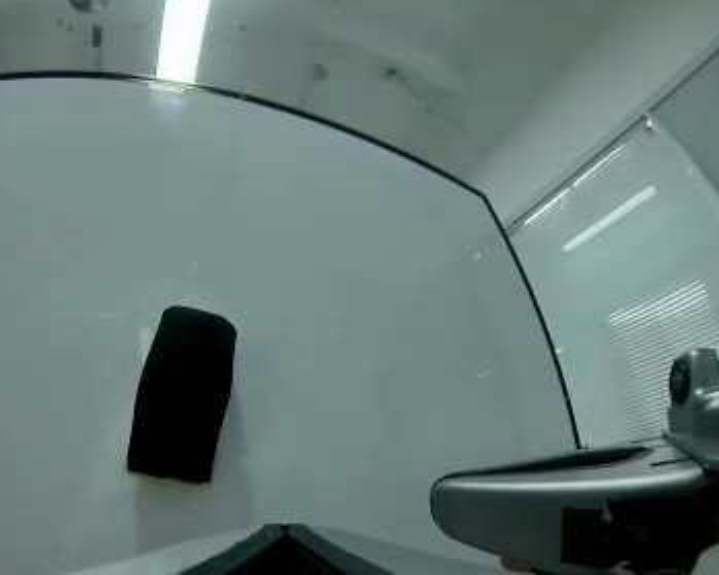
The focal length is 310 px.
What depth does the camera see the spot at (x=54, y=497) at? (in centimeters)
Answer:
9.5 cm
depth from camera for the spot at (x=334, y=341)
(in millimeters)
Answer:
280 mm
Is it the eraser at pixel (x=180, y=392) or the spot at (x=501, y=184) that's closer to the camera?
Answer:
the eraser at pixel (x=180, y=392)
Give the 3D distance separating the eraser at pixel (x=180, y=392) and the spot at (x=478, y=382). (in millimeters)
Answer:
344 mm
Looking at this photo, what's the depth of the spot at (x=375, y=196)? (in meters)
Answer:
0.468 m
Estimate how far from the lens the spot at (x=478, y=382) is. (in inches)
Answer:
14.9 in
